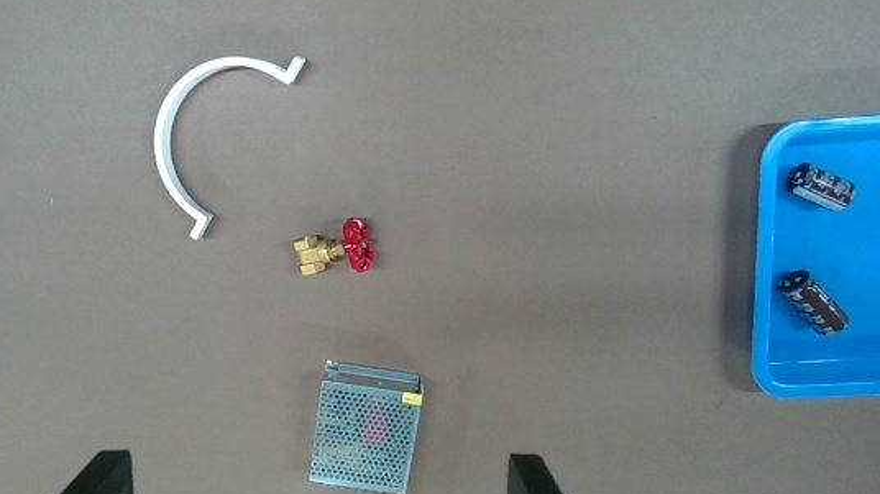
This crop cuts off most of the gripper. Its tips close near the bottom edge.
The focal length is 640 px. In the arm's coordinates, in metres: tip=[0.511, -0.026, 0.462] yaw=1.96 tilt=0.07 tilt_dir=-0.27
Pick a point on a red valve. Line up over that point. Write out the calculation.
Red valve: pixel (360, 242)
Going straight down, the gripper lands at: (370, 244)
Error right in the image ≈ -0.009 m
Error up in the image ≈ 0.005 m
Image right, in the arm's axes = (cos(yaw), sin(yaw)) = (cos(1.96), sin(1.96)) = (-0.379, 0.925)
Image up, in the arm's axes = (-sin(yaw), cos(yaw)) = (-0.925, -0.379)
Move = error right × image right + error up × image up = -0.009 × (-0.379, 0.925) + 0.005 × (-0.925, -0.379) = (-0.001, -0.010) m
Goal = tip + move = (0.511, -0.026) + (-0.001, -0.010) = (0.510, -0.036) m
Length of the move = √((-0.001)² + (-0.010)²) = 0.010 m
Lined up before the move (within 0.02 m)? 0.010 < 0.02, so yes
